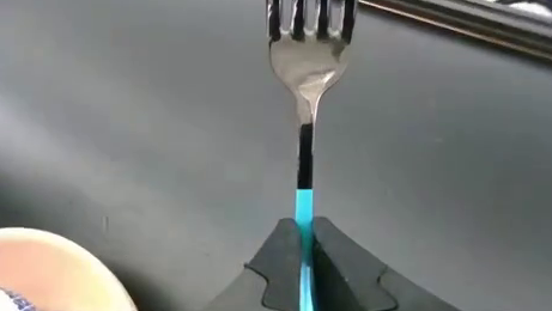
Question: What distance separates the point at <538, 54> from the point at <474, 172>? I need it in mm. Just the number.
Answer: 120

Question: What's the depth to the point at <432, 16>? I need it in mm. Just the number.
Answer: 342

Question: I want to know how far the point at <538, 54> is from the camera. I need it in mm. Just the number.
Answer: 313

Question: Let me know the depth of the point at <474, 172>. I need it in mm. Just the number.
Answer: 276

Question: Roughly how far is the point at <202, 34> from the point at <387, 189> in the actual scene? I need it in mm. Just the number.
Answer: 221

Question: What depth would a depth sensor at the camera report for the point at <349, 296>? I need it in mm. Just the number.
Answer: 66

